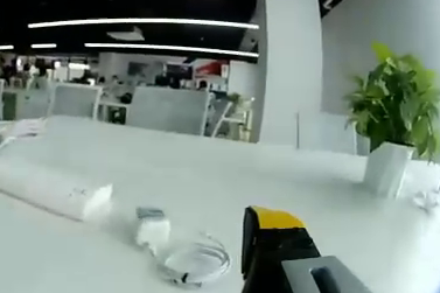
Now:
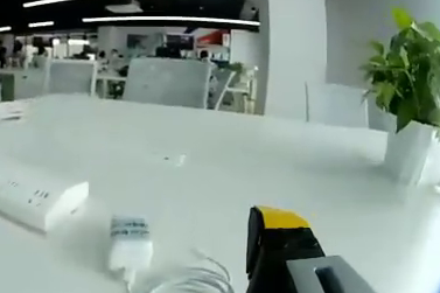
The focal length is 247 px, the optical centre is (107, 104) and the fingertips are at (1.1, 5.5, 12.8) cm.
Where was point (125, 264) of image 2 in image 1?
[149, 239]
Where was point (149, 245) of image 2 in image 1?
[168, 225]
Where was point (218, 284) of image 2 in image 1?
[218, 254]
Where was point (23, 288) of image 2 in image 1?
[71, 258]
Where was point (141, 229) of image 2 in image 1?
[161, 215]
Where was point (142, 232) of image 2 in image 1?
[162, 217]
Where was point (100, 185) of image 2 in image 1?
[123, 187]
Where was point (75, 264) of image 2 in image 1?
[107, 242]
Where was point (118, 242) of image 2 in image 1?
[144, 222]
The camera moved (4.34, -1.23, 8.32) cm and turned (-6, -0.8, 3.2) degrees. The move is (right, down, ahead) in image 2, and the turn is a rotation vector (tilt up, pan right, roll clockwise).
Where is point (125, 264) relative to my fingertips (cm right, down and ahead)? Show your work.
Same point in image 1: (149, 239)
Lens distortion: too large to triangulate
Depth by eye ≈ 17.0 cm
Right of the camera ≈ 1.5 cm
Down from the camera ≈ 13.1 cm
Offset = (right, down, depth) − fingertips = (1.5, 13.1, 17.0) − (1.1, 5.5, 12.8) = (0.4, 7.6, 4.2) cm
Is that point where the fingertips would close? no
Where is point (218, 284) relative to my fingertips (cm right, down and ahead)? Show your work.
Same point in image 1: (218, 254)
Lens distortion: too large to triangulate
Depth by eye ≈ 14.1 cm
Right of the camera ≈ 8.8 cm
Down from the camera ≈ 14.2 cm
Offset = (right, down, depth) − fingertips = (8.8, 14.2, 14.1) − (1.1, 5.5, 12.8) = (7.7, 8.7, 1.3) cm
Is that point where the fingertips would close? no
